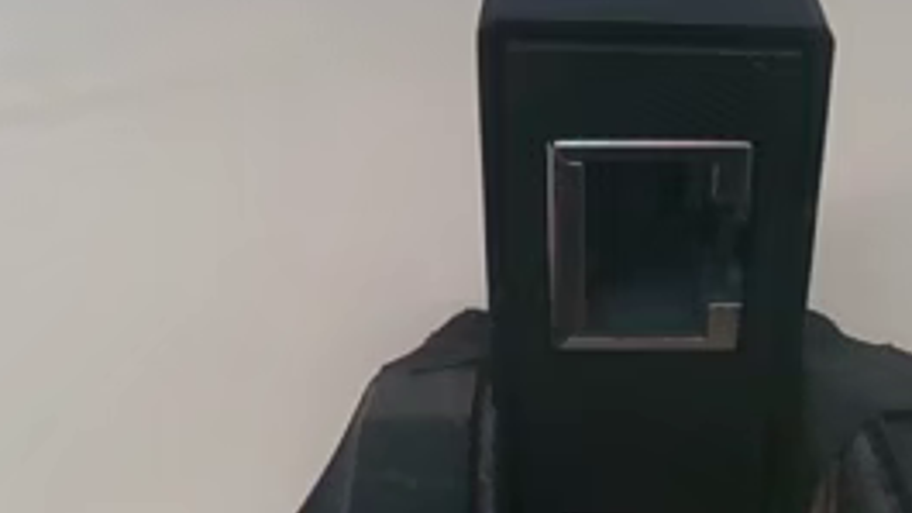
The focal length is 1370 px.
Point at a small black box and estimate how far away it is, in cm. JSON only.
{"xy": [652, 22], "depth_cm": 7.4}
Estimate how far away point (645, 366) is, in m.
0.082
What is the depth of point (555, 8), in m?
0.075
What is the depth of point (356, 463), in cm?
7.2
